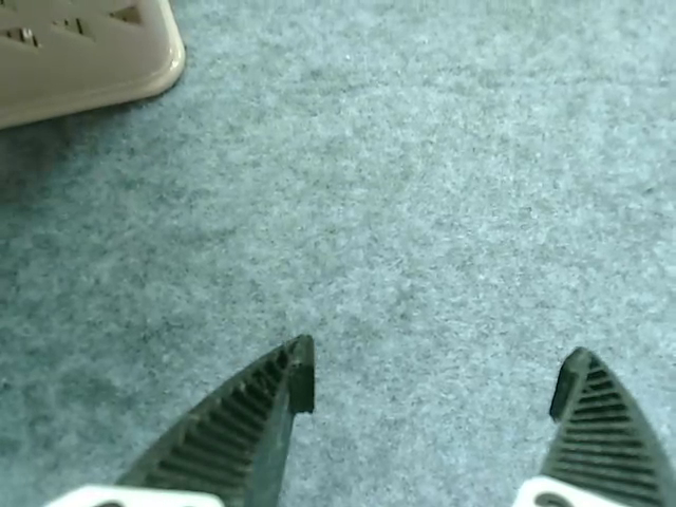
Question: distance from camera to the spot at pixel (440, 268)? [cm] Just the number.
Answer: 17.1

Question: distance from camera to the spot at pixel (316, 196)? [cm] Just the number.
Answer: 17.7

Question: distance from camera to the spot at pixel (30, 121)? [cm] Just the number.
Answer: 17.3

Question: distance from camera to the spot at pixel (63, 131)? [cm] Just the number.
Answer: 17.3

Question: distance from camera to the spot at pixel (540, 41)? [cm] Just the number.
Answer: 20.5

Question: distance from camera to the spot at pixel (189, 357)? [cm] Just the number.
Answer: 15.6

